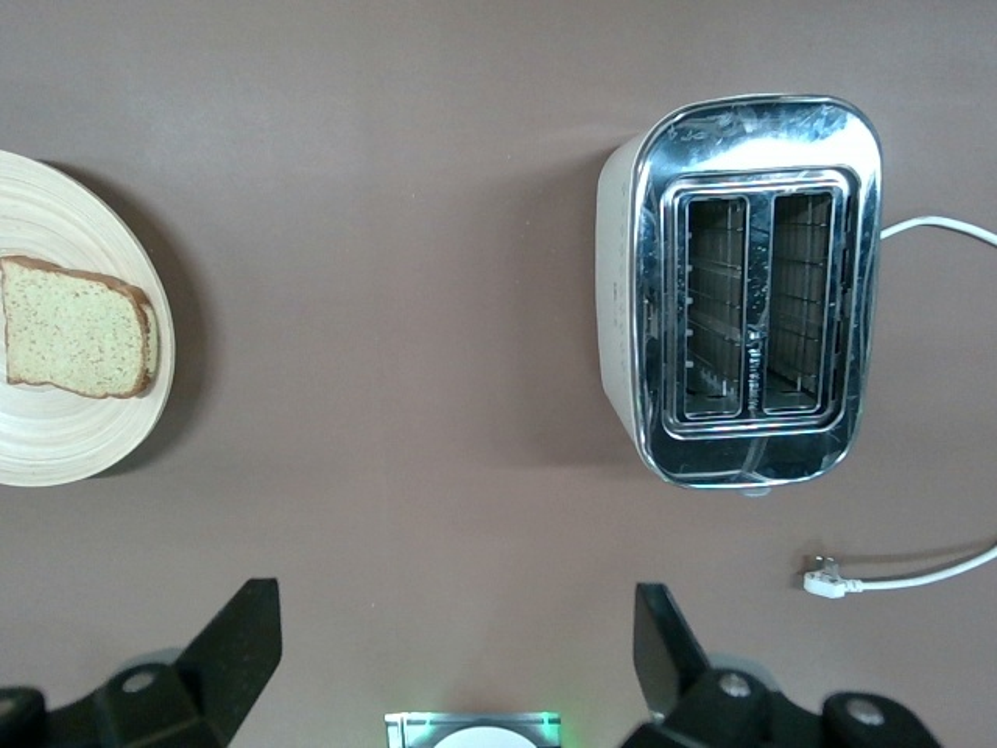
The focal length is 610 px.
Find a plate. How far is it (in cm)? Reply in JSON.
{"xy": [59, 437], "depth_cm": 57.1}
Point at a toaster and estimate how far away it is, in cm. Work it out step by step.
Pixel: (739, 211)
Opposite edges: (732, 486), (741, 97)
Apparent size = √((741 − 732)² + (486 − 97)²) = 389 px
True size ≈ 24.6 cm
Distance from the camera = focal length × true size ÷ apparent size = 610 × 24.6 ÷ 389 = 38.6 cm
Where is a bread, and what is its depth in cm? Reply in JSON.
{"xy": [81, 335], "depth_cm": 52.6}
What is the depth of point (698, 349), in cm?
46.8
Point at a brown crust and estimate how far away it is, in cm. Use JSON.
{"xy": [136, 296], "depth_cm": 51.2}
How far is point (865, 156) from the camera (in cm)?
35.2
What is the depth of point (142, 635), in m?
0.649
